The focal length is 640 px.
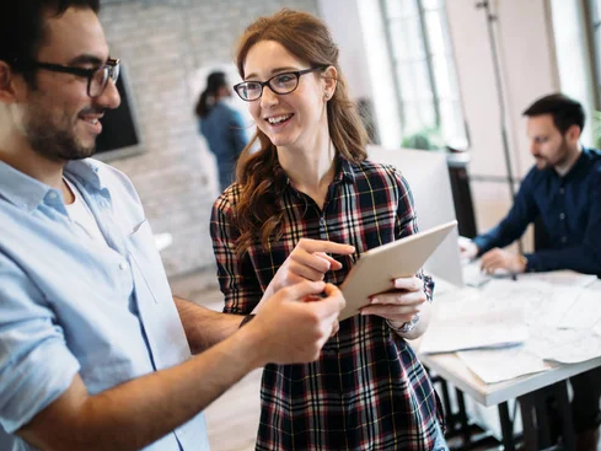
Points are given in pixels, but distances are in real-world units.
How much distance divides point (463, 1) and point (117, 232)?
3868mm

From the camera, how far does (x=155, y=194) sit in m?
6.11

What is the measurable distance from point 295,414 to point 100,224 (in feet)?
1.76

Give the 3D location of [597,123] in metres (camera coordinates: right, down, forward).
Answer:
(1.69, -0.58, 3.65)

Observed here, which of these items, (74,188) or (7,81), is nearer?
(7,81)

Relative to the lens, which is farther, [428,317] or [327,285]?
[428,317]

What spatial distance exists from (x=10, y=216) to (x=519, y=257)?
6.75 feet

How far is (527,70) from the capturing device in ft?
12.7

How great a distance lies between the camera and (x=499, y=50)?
13.3 ft

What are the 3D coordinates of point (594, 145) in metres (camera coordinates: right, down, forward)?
(1.67, -0.46, 3.67)

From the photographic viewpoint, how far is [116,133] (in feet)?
19.5

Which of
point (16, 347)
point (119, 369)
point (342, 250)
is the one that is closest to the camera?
point (16, 347)

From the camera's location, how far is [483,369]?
1.71m

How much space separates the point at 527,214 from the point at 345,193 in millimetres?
1941

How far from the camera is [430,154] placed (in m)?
2.10

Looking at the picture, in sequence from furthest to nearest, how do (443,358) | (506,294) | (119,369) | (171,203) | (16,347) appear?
(171,203) > (506,294) > (443,358) > (119,369) > (16,347)

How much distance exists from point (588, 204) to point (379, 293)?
5.86 feet

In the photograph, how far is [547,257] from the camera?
2.55 m

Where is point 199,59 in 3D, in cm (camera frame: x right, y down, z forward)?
(-97, -160, 610)

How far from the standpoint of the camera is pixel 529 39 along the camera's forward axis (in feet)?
12.4

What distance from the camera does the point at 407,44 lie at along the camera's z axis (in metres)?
5.71

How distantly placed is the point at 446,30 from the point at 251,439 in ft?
11.1

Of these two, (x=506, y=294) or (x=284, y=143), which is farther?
(x=506, y=294)
